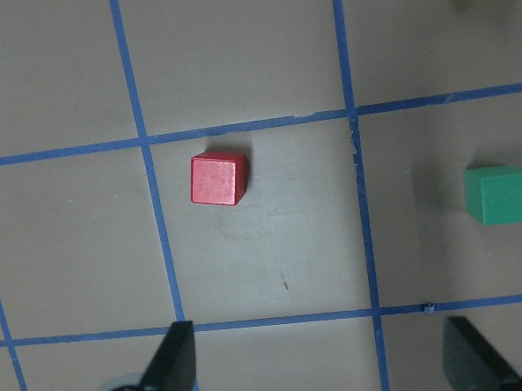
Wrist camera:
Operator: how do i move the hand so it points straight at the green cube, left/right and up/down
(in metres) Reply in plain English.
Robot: To point right at the green cube, I need to shift 0.197 m to the right and 0.019 m up.
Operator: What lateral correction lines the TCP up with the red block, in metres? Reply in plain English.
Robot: Relative to the jaws, the side-to-side position of the red block is 0.080 m to the left.
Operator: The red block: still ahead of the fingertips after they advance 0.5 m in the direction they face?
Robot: Nope
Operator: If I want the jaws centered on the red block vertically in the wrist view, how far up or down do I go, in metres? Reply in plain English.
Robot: Measured in the wrist cam image, the red block's vertical distance from the end effector's aim line is 0.034 m up.
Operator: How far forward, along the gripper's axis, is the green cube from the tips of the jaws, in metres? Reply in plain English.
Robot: Along where the gripper points, the separation between its tips and the green cube is 0.244 m.
